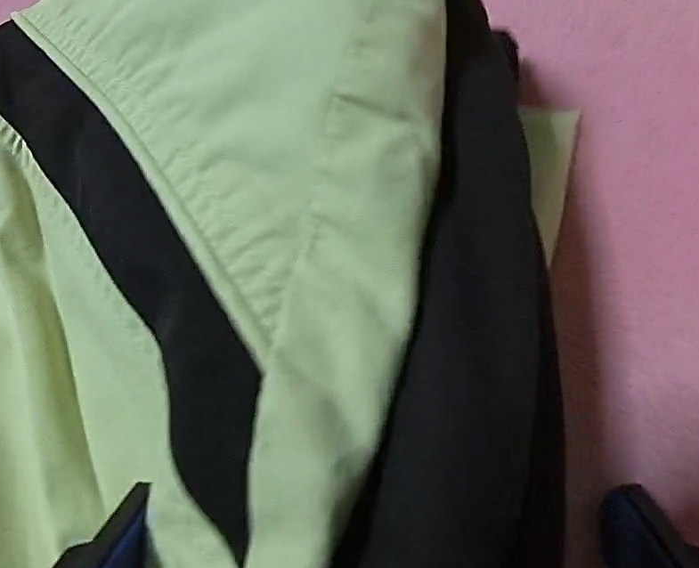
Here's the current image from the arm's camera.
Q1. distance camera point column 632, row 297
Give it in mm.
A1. 90mm

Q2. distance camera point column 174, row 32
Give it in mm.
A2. 114mm

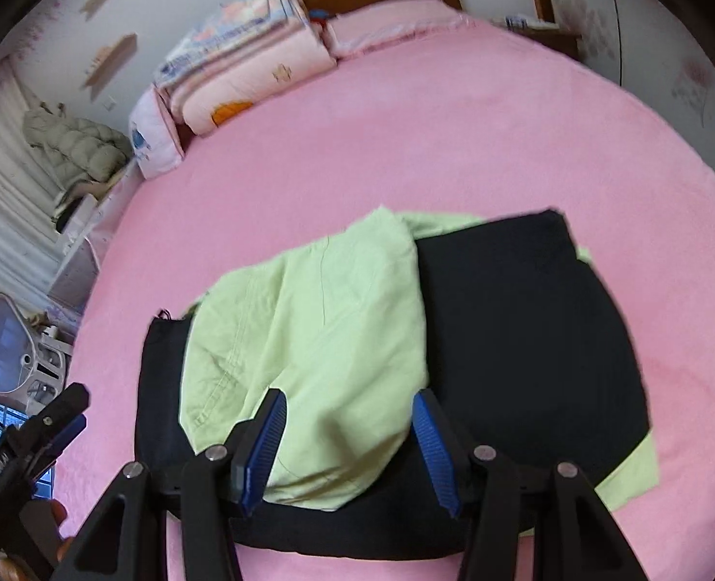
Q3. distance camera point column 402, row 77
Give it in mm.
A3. 598mm

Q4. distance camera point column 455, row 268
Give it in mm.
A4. 245mm

